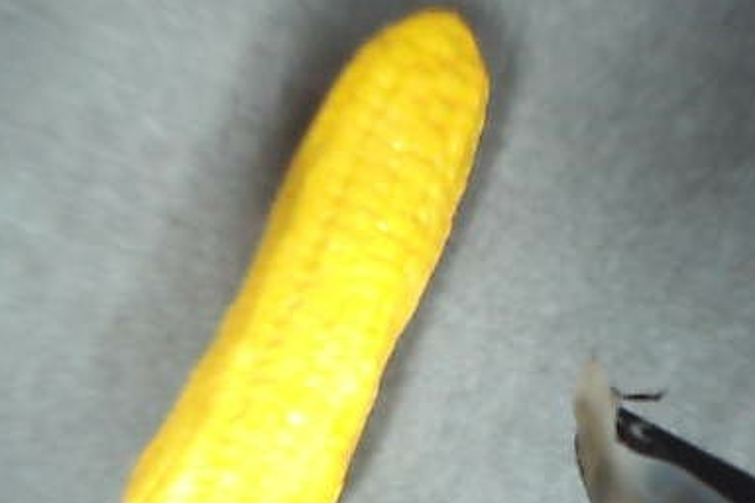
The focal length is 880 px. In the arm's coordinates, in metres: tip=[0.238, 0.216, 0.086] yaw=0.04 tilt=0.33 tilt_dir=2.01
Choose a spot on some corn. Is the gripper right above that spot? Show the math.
Corn: pixel (311, 315)
Spot straight below the gripper: (297, 370)
Error right in the picture ≈ 0.002 m
Error up in the picture ≈ 0.010 m
Picture right, in the arm's axes = (cos(yaw), sin(yaw)) = (cos(0.04), sin(0.04)) = (0.999, 0.040)
Picture up, in the arm's axes = (-sin(yaw), cos(yaw)) = (-0.040, 0.999)
Move = error right × picture right + error up × picture up = 0.002 × (0.999, 0.040) + 0.010 × (-0.040, 0.999) = (0.002, 0.010) m
Target = tip + move = (0.238, 0.216) + (0.002, 0.010) = (0.240, 0.226) m
Distance to move = √(0.002² + 0.010²) = 0.010 m
Lined up (within 0.02 m)? 0.010 < 0.02, so yes
